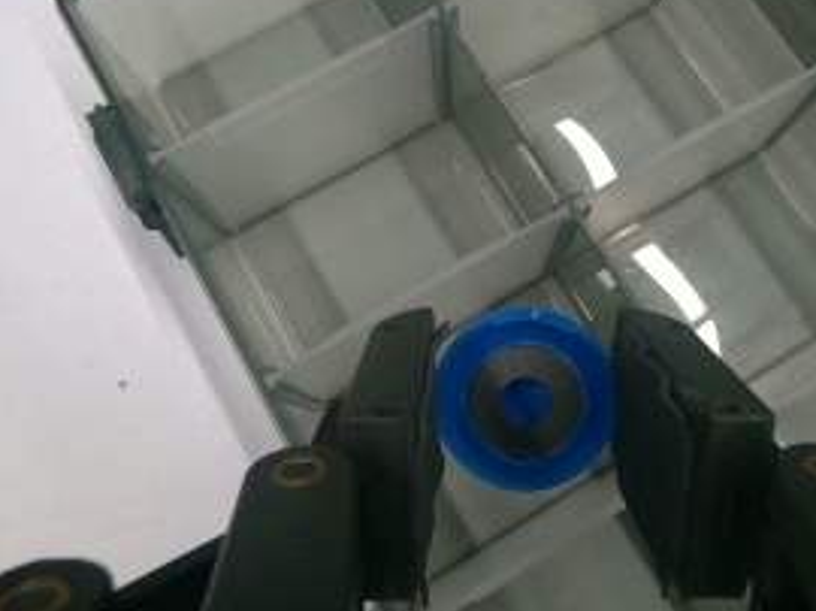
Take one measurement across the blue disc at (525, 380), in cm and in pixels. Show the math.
True span: about 2.5 cm
Endpoints: (525, 310), (525, 488)
Apparent span = 488 - 310 = 178 px
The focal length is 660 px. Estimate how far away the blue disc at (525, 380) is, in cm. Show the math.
Depth = focal length * true span / apparent span = 660 * 2.5 / 178 = 9.3 cm
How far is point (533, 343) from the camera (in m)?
0.090
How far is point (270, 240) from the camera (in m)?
0.161
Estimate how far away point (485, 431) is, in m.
0.089
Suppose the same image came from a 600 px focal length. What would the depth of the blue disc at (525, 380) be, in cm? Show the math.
Depth = focal length * true span / apparent span = 600 * 2.5 / 178 = 8.4 cm
